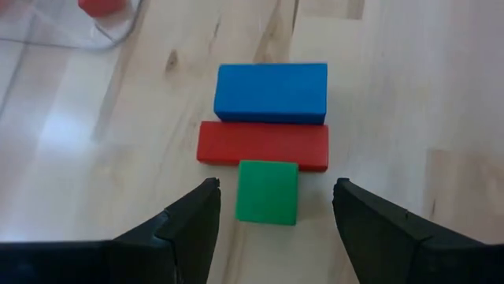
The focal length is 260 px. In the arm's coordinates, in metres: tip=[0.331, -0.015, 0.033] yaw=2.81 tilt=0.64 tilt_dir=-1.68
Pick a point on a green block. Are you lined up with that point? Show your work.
Green block: pixel (267, 192)
Going straight down, the gripper lands at: (280, 191)
Offset right in the picture ≈ -0.006 m
Offset up in the picture ≈ 0.000 m
Picture right, in the arm's axes = (cos(yaw), sin(yaw)) = (cos(2.81), sin(2.81)) = (-0.946, 0.326)
Picture up, in the arm's axes = (-sin(yaw), cos(yaw)) = (-0.326, -0.946)
Move = offset right · picture right + offset up · picture up = -0.006 · (-0.946, 0.326) + 0.000 · (-0.326, -0.946) = (0.006, -0.002) m
Target = tip + move = (0.331, -0.015) + (0.006, -0.002) = (0.337, -0.017) m
Length of the move = √(0.006² + (-0.002)²) = 0.006 m
Lined up (within 0.02 m)? 0.006 < 0.02, so yes
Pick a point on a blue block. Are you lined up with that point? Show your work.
Blue block: pixel (271, 93)
Going straight down, the gripper lands at: (280, 191)
Offset right in the picture ≈ -0.004 m
Offset up in the picture ≈ 0.051 m
Picture right, in the arm's axes = (cos(yaw), sin(yaw)) = (cos(2.81), sin(2.81)) = (-0.946, 0.326)
Picture up, in the arm's axes = (-sin(yaw), cos(yaw)) = (-0.326, -0.946)
Move = offset right · picture right + offset up · picture up = -0.004 · (-0.946, 0.326) + 0.051 · (-0.326, -0.946) = (-0.013, -0.050) m
Target = tip + move = (0.331, -0.015) + (-0.013, -0.050) = (0.318, -0.065) m
Length of the move = √((-0.013)² + (-0.050)²) = 0.052 m
Lined up (within 0.02 m)? 0.052 ≥ 0.02, so no
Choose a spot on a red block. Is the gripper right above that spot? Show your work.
Red block: pixel (262, 145)
Going straight down, the gripper lands at: (280, 191)
Offset right in the picture ≈ -0.010 m
Offset up in the picture ≈ 0.026 m
Picture right, in the arm's axes = (cos(yaw), sin(yaw)) = (cos(2.81), sin(2.81)) = (-0.946, 0.326)
Picture up, in the arm's axes = (-sin(yaw), cos(yaw)) = (-0.326, -0.946)
Move = offset right · picture right + offset up · picture up = -0.010 · (-0.946, 0.326) + 0.026 · (-0.326, -0.946) = (0.001, -0.028) m
Target = tip + move = (0.331, -0.015) + (0.001, -0.028) = (0.332, -0.043) m
Length of the move = √(0.001² + (-0.028)²) = 0.028 m
Lined up (within 0.02 m)? 0.028 ≥ 0.02, so no
